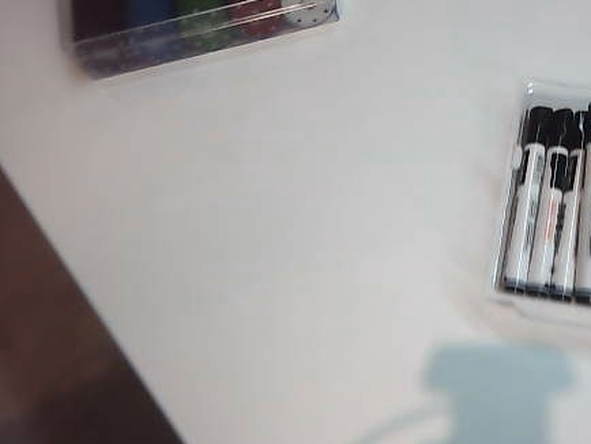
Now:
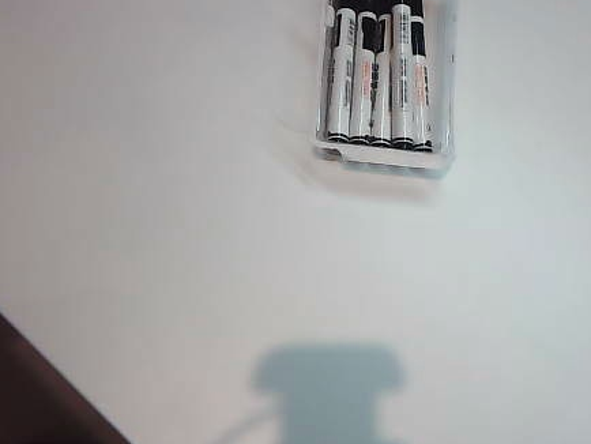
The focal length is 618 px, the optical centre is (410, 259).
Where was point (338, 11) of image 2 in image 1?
[526, 147]
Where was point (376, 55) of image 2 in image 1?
[564, 194]
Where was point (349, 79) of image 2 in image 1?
[532, 221]
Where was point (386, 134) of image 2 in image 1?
[568, 283]
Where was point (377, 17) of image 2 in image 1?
[569, 152]
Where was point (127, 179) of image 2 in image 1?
[305, 313]
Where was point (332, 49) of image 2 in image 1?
[517, 187]
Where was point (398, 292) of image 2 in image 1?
out of view
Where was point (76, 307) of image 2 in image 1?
[246, 440]
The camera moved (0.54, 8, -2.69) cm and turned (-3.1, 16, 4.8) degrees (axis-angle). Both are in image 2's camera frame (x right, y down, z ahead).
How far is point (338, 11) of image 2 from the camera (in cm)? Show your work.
Match in image 1: (526, 147)
Lens distortion: small
Without the rotation = (526, 147) rotated by (3.1, -16, -4.8) degrees = (341, 111)
Shift in y = 111 - 11 = 100 px
Pixels from centre = 111 - 259 = -148 px
Depth = (focal length × move down - pixels from centre × move ahead) / shift = (618 × 8 - (-148) × (-2.69)) / 100 = (4944 - 398.12) / 100 = 4545.88 / 100 = 45.5 cm
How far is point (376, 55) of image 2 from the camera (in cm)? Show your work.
Match in image 1: (564, 194)
Lens distortion: small
Without the rotation = (564, 194) rotated by (3.1, -16, -4.8) degrees = (382, 157)
Shift in y = 157 - 55 = 102 px
Pixels from centre = 157 - 259 = -102 px
Depth = (focal length × move down - pixels from centre × move ahead) / shift = (618 × 8 - (-102) × (-2.69)) / 102 = (4944 - 274.38) / 102 = 4669.62 / 102 = 45.8 cm
